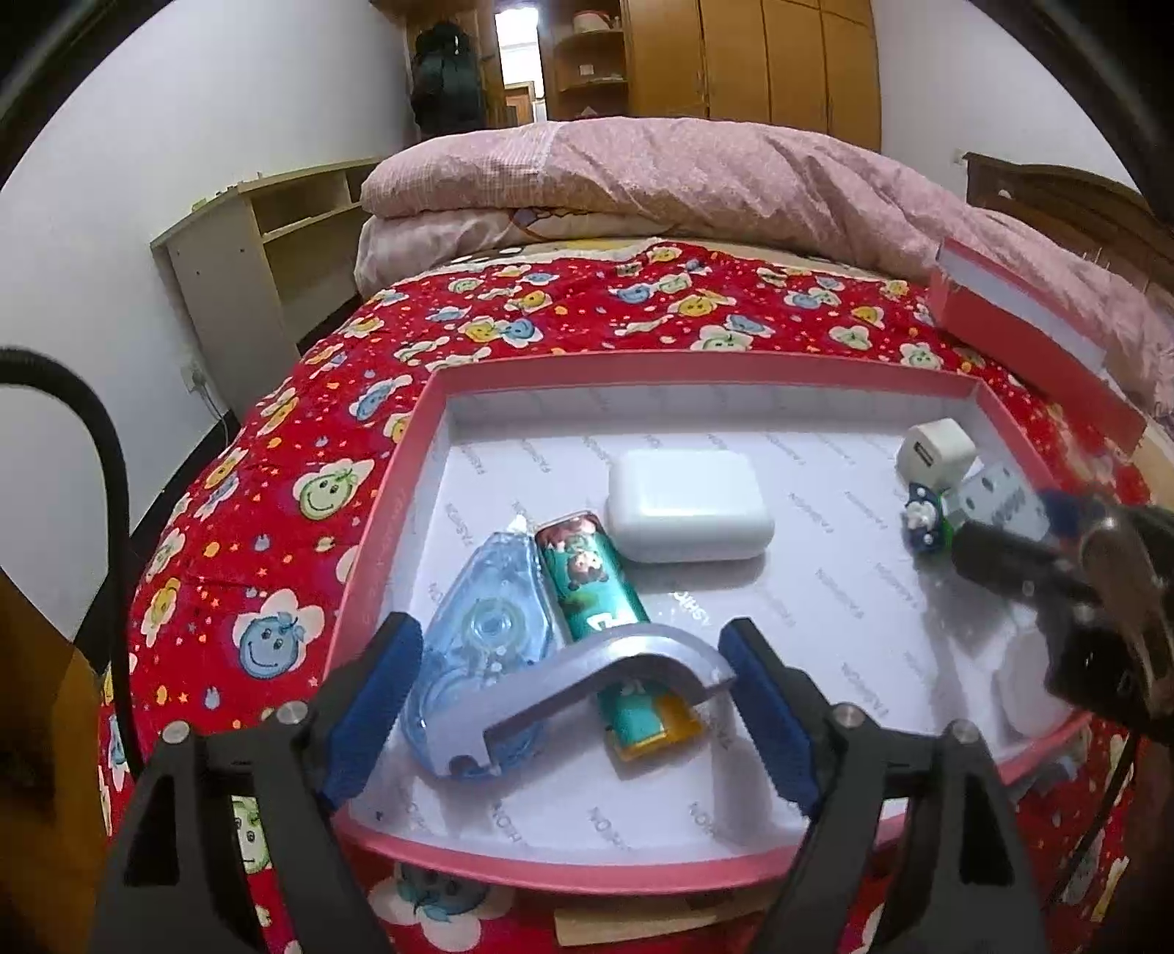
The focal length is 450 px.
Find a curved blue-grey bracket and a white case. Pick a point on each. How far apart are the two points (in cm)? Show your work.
Curved blue-grey bracket: at (670, 657), depth ~ 9.6 cm
White case: at (674, 505), depth ~ 13.4 cm
Difference in the image plane ~ 3.6 cm
Depth difference = 13.4 - 9.6 = 3.8 cm
Distance = sqrt(difference in the image plane**2 + depth difference**2) = sqrt(3.6**2 + 3.8**2) = 5.2 cm
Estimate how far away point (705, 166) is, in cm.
50.3
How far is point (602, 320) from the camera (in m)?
0.295
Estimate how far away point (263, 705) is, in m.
0.117
